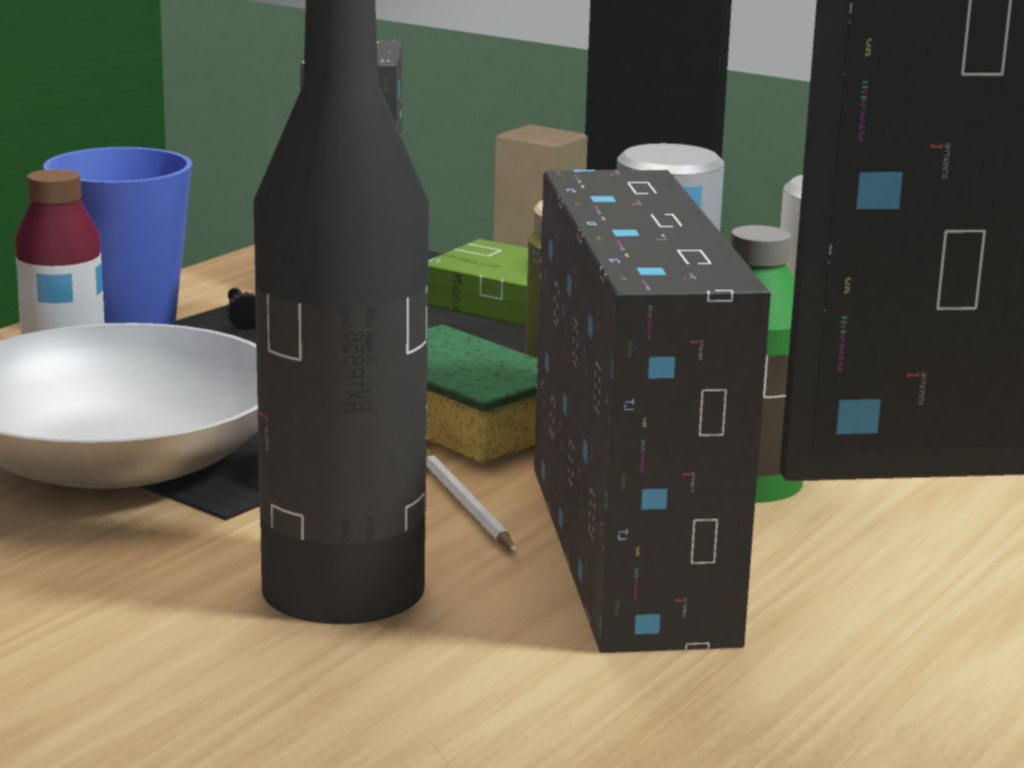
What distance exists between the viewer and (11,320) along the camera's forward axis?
3113mm

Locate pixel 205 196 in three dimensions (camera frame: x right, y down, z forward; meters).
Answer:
(-0.701, -0.429, 4.459)

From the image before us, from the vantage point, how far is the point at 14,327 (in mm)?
1251

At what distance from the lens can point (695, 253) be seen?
33.73 inches

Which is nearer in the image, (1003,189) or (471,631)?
(1003,189)

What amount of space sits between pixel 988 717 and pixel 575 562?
206mm

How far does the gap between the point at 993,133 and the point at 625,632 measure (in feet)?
0.97

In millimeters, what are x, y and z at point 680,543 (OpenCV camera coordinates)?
(73, 69, 842)

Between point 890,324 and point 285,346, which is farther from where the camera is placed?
point 285,346

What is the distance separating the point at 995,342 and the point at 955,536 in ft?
1.03

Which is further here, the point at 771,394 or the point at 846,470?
the point at 771,394

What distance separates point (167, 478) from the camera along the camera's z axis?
989 mm

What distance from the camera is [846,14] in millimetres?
639

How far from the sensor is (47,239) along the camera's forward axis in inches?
44.37

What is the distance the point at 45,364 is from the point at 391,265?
343mm

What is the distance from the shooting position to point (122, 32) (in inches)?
125.33

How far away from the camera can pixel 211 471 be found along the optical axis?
103.1cm

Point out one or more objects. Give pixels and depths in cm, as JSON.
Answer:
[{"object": "cup", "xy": [135, 226], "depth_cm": 118.9}, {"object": "bottle", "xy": [58, 256], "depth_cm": 112.9}]
